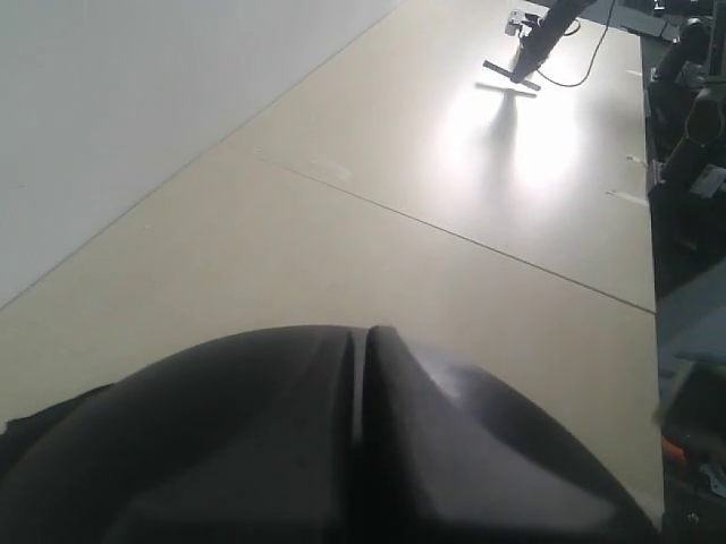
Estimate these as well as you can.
<question>does the surface at [300, 142] sit closer to the lens than the surface at [581, 152] does</question>
<answer>yes</answer>
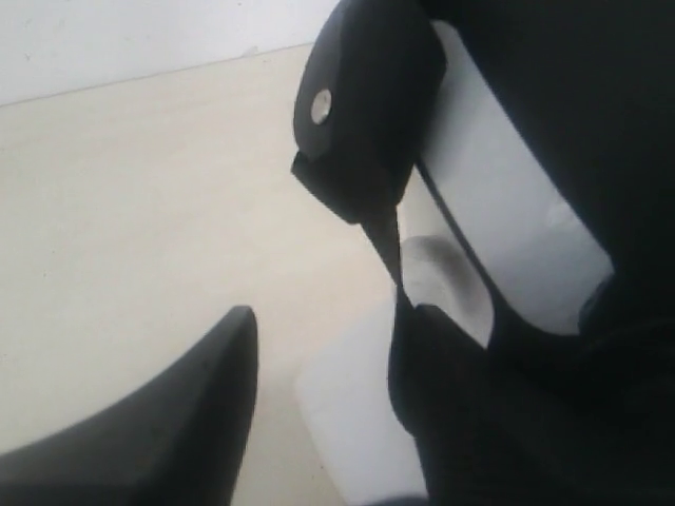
<question>does the white cheek located at [506, 212] sit closer to the lens than the surface at [527, 459] does</question>
<answer>no</answer>
